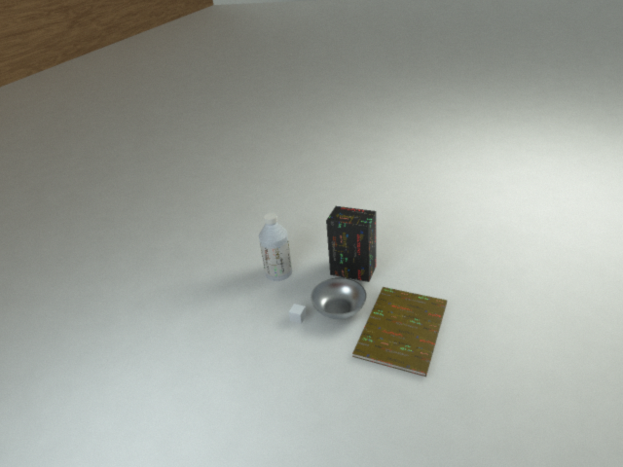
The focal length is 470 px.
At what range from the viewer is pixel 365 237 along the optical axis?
3.530 feet

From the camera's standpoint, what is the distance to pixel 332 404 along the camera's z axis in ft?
2.854

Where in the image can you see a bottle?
(274, 249)

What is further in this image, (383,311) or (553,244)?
(553,244)

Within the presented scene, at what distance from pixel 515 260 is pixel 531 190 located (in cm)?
37.2

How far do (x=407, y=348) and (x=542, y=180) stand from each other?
0.849 metres

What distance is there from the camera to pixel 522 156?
1634 millimetres

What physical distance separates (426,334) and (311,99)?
1.607 metres

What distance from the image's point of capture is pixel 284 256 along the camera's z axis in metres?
1.146

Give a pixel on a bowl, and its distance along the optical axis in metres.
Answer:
(338, 298), 1.102 metres

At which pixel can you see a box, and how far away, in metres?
[352, 242], 1.097 metres

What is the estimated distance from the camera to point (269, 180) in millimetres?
1636

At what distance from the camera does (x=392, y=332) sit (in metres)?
0.993

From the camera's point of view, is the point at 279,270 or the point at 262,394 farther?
the point at 279,270

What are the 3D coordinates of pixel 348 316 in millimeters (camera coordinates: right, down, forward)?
(81, 179, 1020)

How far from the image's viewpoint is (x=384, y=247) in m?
1.259

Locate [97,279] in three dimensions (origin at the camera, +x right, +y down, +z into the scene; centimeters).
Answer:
(-56.3, 12.2, 124.1)

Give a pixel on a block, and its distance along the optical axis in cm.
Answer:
(297, 313), 103.5 cm

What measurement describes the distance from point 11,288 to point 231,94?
1572 millimetres

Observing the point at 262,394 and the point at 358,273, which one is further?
the point at 358,273

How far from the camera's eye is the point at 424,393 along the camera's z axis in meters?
0.874
